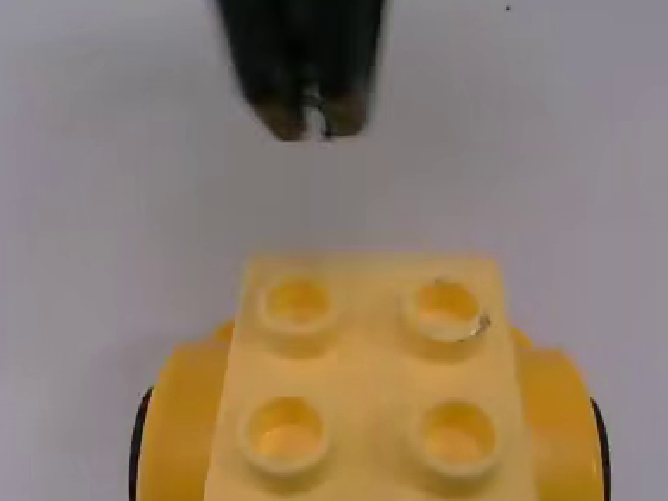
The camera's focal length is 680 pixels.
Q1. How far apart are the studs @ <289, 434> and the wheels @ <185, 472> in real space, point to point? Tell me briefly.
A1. From the studs @ <289, 434> to the wheels @ <185, 472> it is 0.015m.

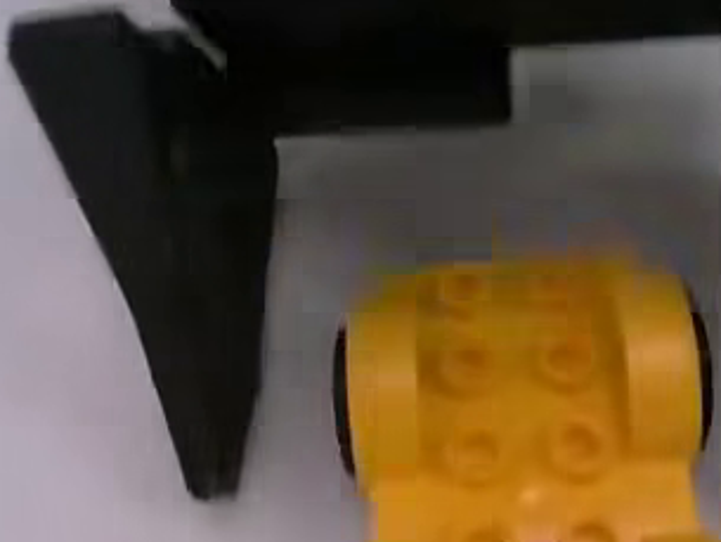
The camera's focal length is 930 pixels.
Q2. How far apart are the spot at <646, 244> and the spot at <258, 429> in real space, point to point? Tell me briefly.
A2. From the spot at <646, 244> to the spot at <258, 429> it is 0.088m.

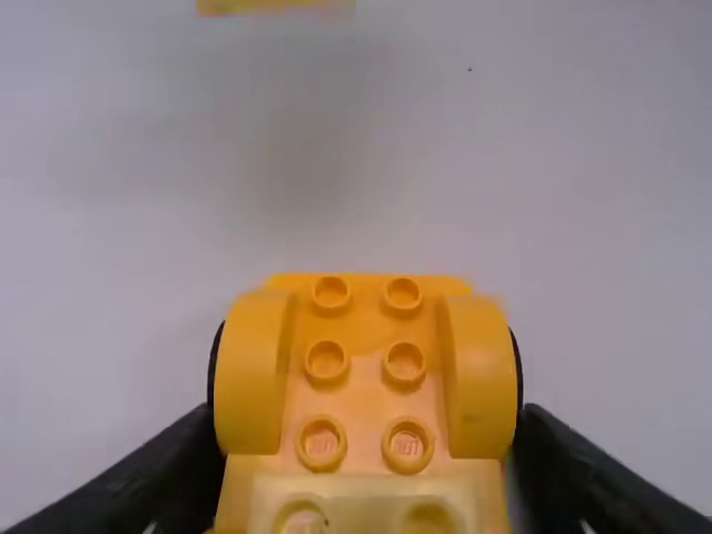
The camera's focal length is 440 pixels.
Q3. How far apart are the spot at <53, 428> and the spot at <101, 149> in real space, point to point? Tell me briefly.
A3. From the spot at <53, 428> to the spot at <101, 149> it is 0.104m.

